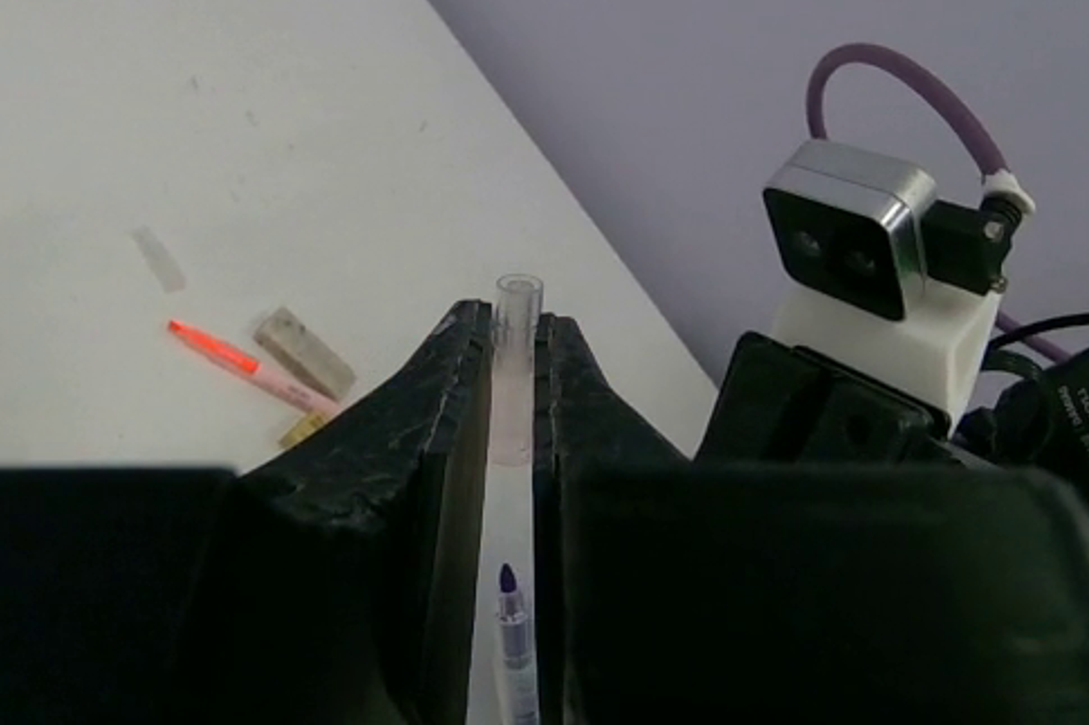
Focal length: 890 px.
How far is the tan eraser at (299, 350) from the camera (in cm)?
43.7
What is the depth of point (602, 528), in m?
0.033
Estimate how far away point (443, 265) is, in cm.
57.1
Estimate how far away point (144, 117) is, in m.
0.464
